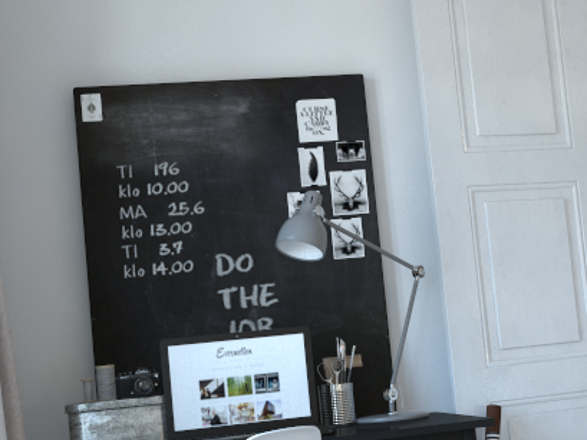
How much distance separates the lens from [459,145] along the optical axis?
4.21 metres

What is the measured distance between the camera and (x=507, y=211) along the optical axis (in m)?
4.23

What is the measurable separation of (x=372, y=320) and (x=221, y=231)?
57cm

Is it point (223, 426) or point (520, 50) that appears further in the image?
point (520, 50)

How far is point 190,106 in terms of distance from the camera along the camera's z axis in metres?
4.20

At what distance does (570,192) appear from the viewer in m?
4.32

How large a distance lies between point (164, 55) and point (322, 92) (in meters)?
0.53

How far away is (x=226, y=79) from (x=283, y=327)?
85 cm

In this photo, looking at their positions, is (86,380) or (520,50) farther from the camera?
(520,50)

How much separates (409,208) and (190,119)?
79cm

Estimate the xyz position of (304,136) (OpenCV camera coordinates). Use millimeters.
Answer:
(40, -276, 4241)

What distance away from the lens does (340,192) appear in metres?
4.24

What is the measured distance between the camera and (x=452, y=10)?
4.27 m

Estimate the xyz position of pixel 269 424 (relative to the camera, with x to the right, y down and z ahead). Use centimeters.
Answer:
(-7, 61, 379)

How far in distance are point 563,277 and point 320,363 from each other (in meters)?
0.87

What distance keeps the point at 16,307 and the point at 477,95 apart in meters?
1.65

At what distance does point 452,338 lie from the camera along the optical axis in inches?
162

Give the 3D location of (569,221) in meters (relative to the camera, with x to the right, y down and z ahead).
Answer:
(0.94, 0.00, 4.30)

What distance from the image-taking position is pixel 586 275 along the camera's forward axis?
169 inches

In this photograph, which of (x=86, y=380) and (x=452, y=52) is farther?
(x=452, y=52)

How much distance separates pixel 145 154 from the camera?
13.7ft
